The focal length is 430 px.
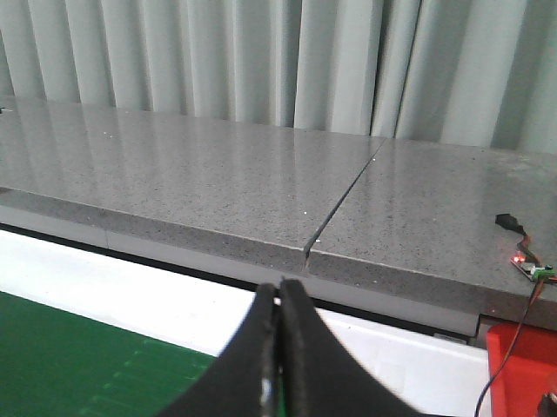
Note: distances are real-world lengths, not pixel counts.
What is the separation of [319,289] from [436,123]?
2.253 feet

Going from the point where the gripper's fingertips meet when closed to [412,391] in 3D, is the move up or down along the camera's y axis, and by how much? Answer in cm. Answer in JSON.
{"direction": "down", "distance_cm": 18.2}

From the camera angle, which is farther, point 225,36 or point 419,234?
point 225,36

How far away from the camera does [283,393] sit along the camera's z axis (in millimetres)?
100

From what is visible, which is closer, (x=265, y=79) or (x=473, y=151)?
(x=473, y=151)

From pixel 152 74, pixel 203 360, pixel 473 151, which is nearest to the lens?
pixel 203 360

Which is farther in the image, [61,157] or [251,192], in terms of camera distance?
[61,157]

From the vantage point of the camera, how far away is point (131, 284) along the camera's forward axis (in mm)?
664

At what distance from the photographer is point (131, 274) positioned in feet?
2.269

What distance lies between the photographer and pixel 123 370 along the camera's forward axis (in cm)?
41.9

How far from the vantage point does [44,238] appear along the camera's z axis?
797 mm

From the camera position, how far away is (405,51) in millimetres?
1023

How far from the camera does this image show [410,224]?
64.3 centimetres

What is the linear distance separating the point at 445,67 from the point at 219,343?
33.52 inches

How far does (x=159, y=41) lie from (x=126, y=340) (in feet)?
3.511

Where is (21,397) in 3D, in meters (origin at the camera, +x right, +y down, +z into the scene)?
(-0.230, 0.180, 0.389)

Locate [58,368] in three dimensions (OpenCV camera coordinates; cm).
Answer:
(-21.2, 16.6, 42.2)

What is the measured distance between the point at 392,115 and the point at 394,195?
410mm

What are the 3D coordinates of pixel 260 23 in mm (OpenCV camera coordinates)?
(-41, -475, 1163)

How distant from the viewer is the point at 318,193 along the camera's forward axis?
753 millimetres

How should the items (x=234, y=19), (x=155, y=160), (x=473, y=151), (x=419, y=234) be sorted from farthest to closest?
(x=234, y=19), (x=473, y=151), (x=155, y=160), (x=419, y=234)

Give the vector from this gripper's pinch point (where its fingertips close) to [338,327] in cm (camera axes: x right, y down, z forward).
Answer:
(8.1, 14.0, 45.8)

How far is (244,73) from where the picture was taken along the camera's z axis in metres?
1.219

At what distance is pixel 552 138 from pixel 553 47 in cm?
20.5

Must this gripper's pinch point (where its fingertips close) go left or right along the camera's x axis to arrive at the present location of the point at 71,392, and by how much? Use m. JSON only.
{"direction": "left", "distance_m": 0.190}

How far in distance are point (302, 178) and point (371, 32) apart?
1.468 ft

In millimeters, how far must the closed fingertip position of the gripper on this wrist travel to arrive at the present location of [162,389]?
333
